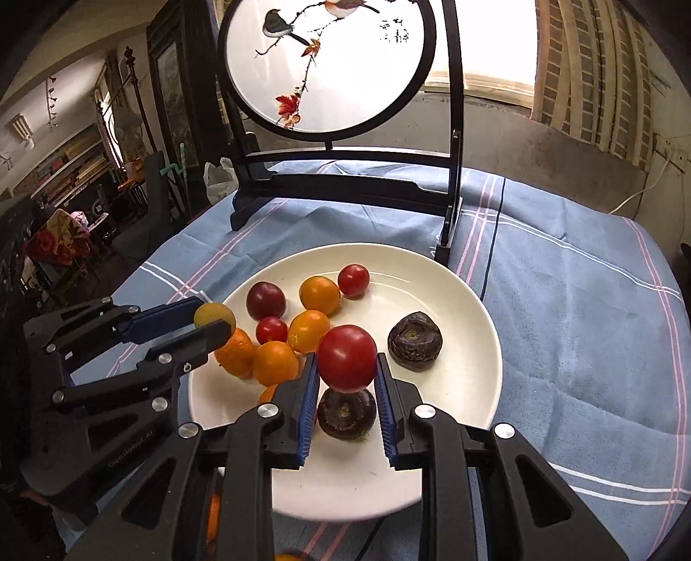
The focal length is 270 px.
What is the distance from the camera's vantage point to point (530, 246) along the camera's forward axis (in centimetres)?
29.4

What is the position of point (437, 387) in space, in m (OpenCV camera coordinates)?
(0.070, 0.072, 0.188)

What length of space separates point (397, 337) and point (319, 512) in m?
0.139

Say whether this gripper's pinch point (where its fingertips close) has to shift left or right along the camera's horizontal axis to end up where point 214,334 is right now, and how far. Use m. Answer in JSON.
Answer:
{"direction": "left", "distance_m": 0.075}

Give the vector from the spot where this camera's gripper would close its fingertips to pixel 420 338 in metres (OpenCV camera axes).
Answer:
(0.055, -0.002, 0.067)

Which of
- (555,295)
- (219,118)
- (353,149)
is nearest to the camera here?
(555,295)

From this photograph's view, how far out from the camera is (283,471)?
0.156 metres

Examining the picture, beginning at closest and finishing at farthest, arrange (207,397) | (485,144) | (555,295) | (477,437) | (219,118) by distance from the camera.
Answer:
(477,437), (207,397), (555,295), (485,144), (219,118)

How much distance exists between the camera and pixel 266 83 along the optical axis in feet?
0.883

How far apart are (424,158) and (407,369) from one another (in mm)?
236

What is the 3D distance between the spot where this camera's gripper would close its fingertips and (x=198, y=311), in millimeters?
98

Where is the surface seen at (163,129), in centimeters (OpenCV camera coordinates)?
(-125.9, -112.6, 123.1)

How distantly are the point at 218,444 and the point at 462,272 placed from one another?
285 millimetres

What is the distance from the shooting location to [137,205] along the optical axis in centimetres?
265.7

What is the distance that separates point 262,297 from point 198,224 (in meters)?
0.322

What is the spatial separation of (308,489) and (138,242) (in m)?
1.938

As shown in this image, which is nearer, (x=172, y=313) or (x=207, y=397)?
(x=172, y=313)

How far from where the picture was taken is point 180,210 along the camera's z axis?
5.284 feet

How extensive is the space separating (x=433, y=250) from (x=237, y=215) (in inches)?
12.60

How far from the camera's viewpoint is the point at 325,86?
0.838 feet

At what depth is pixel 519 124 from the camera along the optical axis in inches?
24.28

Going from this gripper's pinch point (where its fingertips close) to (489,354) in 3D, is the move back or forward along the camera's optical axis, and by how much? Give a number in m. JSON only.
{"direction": "forward", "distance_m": 0.045}

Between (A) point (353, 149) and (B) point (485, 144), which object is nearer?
(A) point (353, 149)

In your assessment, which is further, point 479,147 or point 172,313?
point 479,147

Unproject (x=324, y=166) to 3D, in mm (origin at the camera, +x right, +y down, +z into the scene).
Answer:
(-50, -274, 524)

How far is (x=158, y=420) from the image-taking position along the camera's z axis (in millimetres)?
73

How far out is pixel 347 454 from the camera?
0.163 metres
